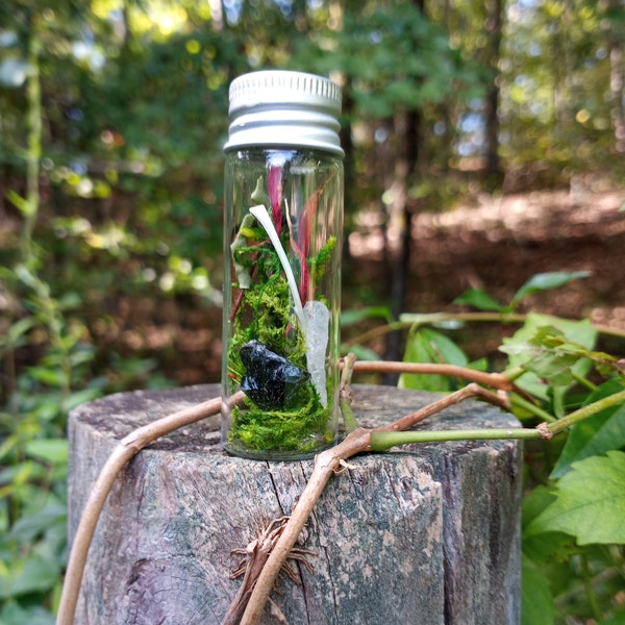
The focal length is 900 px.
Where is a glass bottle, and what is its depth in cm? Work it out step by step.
Location: (281, 265)
Edge pixels: (278, 458), (284, 74)
Size in pixels = √((284 − 278)² + (458 − 74)²) = 384 px
Physical size ≈ 7.3 cm
Depth = focal length × physical size ÷ size in pixels = 900 × 7.3 ÷ 384 = 17.1 cm
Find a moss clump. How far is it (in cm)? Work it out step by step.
Location: (284, 342)
Edge pixels: (259, 246), (282, 452)
Size in pixels = √((282 − 259)² + (452 − 246)²) = 207 px
Physical size ≈ 3.9 cm
Depth = focal length × physical size ÷ size in pixels = 900 × 3.9 ÷ 207 = 17.0 cm
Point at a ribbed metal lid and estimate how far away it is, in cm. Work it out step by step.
Location: (284, 111)
Edge pixels: (230, 108), (339, 114)
Size in pixels = √((339 − 230)² + (114 − 108)²) = 109 px
Physical size ≈ 2.0 cm
Depth = focal length × physical size ÷ size in pixels = 900 × 2.0 ÷ 109 = 16.5 cm
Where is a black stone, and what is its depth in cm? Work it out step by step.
Location: (270, 377)
Edge pixels: (241, 348), (294, 399)
Size in pixels = √((294 − 241)² + (399 − 348)²) = 74 px
Physical size ≈ 1.4 cm
Depth = focal length × physical size ÷ size in pixels = 900 × 1.4 ÷ 74 = 17.0 cm
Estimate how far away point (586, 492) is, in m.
0.167
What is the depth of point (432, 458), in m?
0.169
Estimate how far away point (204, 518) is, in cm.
16.3
